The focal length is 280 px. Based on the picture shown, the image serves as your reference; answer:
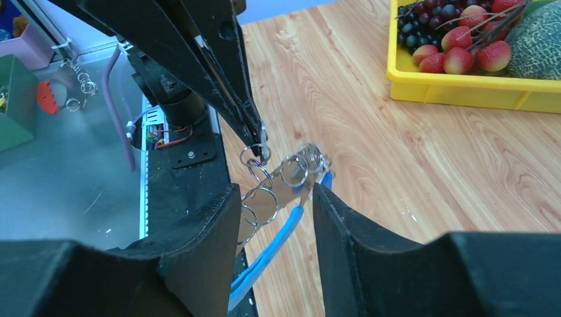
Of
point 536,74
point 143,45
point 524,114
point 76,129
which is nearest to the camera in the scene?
point 143,45

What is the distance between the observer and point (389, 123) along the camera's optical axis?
43.4cm

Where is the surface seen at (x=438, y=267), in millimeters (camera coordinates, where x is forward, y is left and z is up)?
(38, -22, -15)

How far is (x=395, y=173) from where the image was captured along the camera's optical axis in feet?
1.26

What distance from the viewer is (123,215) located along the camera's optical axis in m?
0.39

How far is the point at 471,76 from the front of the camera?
38.2 cm

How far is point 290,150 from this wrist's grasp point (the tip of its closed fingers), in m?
0.28

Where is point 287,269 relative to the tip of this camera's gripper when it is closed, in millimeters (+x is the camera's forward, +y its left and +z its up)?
(182, -17, -114)

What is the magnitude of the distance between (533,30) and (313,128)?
12.35 inches

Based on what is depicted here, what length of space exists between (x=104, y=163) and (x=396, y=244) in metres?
0.49

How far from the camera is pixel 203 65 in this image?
0.14m

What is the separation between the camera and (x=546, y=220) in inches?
12.91

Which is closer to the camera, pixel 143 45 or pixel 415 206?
pixel 143 45

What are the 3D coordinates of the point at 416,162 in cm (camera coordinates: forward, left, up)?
(39.0, -19.2, -0.8)

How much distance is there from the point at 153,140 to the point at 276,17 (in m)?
0.39

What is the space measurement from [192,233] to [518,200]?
0.41 meters

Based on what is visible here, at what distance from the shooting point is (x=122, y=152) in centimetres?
45.8

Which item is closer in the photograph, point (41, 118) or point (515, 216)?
point (515, 216)

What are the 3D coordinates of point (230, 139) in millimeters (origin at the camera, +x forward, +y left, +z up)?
(453, 75, 29)

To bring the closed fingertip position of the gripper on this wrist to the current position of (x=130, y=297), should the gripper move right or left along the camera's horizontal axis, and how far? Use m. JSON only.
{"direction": "left", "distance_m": 0.019}

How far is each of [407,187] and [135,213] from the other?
37.0cm

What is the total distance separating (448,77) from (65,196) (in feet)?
1.91

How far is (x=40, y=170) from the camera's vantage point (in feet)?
1.50

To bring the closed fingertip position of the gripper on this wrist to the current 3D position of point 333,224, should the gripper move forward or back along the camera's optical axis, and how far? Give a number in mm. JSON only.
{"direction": "back", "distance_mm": 57}

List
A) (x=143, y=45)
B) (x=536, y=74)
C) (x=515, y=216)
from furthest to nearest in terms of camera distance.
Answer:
(x=536, y=74) → (x=515, y=216) → (x=143, y=45)

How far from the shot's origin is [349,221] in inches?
3.68

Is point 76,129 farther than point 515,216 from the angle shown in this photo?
Yes
